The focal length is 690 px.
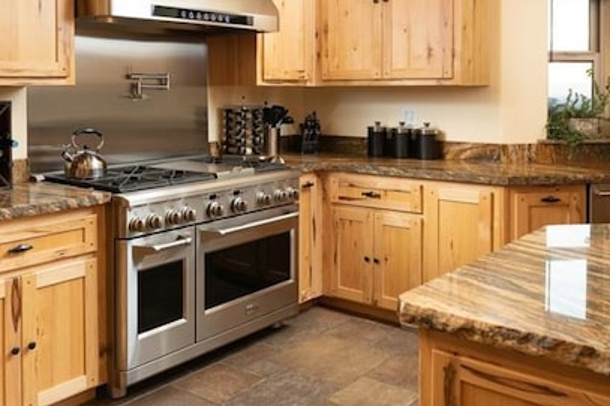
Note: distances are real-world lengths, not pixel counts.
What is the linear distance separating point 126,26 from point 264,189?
1171mm

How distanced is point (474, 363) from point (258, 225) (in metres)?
2.41

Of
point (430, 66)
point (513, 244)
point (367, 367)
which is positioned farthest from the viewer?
point (430, 66)

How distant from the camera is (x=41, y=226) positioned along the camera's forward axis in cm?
272

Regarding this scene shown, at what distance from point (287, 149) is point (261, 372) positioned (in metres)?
1.98

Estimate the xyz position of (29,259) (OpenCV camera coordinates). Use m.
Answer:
(-1.08, 0.22, 2.69)

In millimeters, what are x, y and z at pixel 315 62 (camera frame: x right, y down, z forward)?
(68, -933, 4567)

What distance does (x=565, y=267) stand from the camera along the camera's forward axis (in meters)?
1.70

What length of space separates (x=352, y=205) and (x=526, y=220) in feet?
3.32

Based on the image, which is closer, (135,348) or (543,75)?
(135,348)

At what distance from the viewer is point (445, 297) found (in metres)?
1.45

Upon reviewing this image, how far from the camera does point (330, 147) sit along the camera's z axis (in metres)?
5.04

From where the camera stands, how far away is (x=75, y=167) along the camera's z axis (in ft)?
10.8

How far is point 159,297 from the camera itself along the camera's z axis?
3178 mm

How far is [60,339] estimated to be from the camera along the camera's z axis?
286 cm

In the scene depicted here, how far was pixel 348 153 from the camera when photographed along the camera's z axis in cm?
493

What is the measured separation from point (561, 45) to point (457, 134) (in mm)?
880

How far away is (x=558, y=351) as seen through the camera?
4.00 ft

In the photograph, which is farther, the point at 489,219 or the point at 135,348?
the point at 489,219

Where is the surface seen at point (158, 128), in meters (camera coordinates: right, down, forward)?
(-0.86, -0.44, 4.03)

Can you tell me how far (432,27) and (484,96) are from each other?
22.7 inches

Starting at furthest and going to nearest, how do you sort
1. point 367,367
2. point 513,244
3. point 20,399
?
point 367,367 > point 20,399 > point 513,244

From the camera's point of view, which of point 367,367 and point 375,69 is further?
point 375,69
